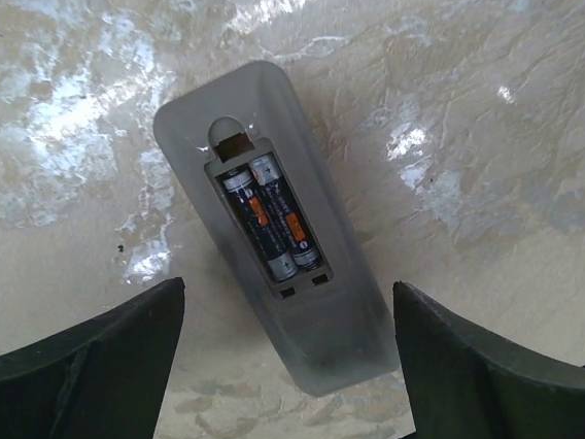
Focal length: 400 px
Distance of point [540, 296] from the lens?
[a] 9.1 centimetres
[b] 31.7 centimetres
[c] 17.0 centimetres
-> c
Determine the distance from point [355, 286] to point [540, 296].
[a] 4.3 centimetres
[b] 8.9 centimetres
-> b
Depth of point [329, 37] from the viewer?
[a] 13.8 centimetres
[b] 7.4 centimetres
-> a
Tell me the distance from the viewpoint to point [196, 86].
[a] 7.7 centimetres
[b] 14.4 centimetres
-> b
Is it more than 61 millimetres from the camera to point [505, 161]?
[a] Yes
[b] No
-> a
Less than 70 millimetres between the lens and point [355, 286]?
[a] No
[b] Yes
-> a
